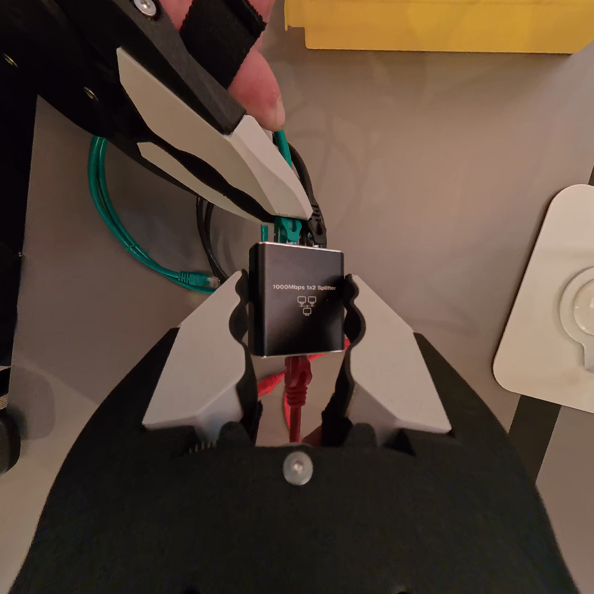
From the lens, the black plug at (316, 230) is about 14 cm away.
From the lens, the red plug at (297, 374) is about 13 cm away.
From the lens, the white holder at (546, 305) is about 27 cm away.
From the lens, the spot at pixel (312, 3) is about 20 cm away.
From the lens, the small black switch at (295, 302) is about 13 cm away.
From the lens, the spot at pixel (241, 243) is about 27 cm away.
From where the picture was taken, the yellow sheet at (434, 22) is about 21 cm away.
